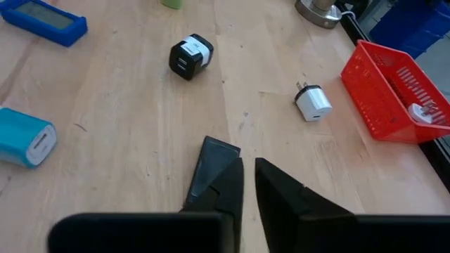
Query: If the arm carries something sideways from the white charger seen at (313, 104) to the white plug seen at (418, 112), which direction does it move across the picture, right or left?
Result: right
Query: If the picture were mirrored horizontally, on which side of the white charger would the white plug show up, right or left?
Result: left
